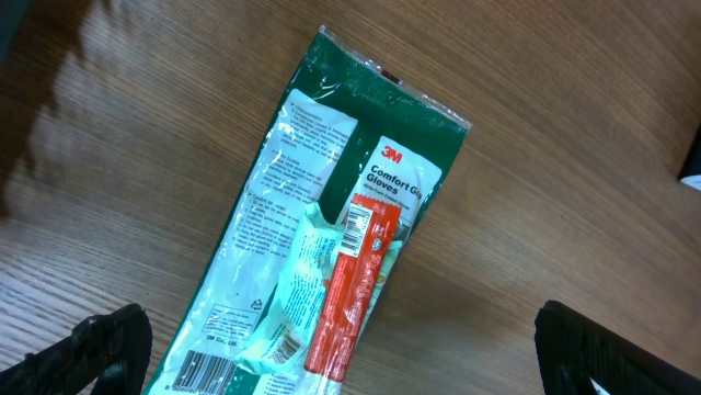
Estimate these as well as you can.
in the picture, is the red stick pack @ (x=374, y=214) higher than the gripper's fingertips Yes.
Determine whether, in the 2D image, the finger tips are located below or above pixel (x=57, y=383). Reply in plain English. The finger tips appear above pixel (x=57, y=383) in the 2D image.
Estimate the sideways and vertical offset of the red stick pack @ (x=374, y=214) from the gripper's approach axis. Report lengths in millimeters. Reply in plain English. Move the gripper 14 mm right and 36 mm down.
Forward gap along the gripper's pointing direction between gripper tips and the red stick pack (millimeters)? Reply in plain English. Estimated 128 mm.
